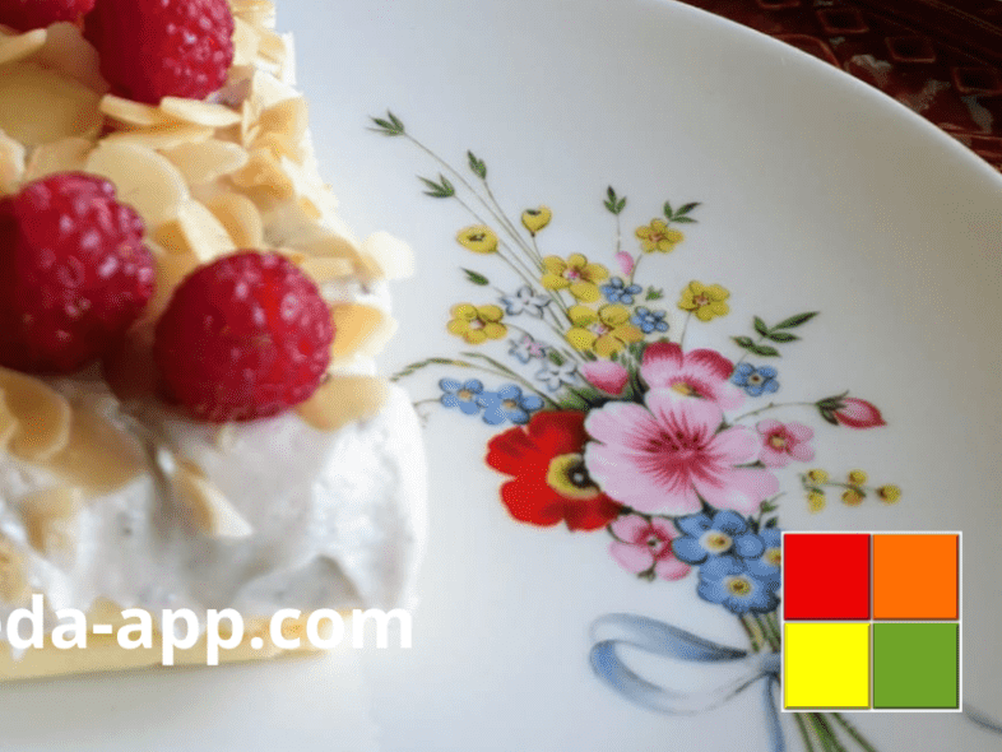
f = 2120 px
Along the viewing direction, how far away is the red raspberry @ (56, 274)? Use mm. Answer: Roughly 210 mm
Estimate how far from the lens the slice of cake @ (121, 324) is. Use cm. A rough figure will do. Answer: Roughly 22 cm
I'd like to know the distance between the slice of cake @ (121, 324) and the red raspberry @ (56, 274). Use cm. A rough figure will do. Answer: Roughly 1 cm
